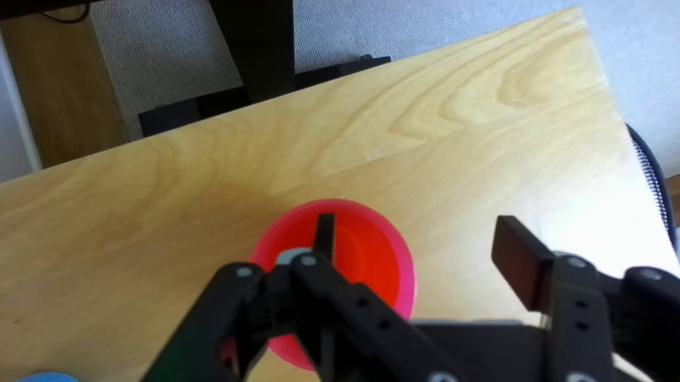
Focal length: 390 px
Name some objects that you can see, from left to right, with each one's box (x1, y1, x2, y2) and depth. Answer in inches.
- black metal stand: [139, 0, 390, 136], 21.7 in
- red bowl: [251, 199, 416, 370], 7.6 in

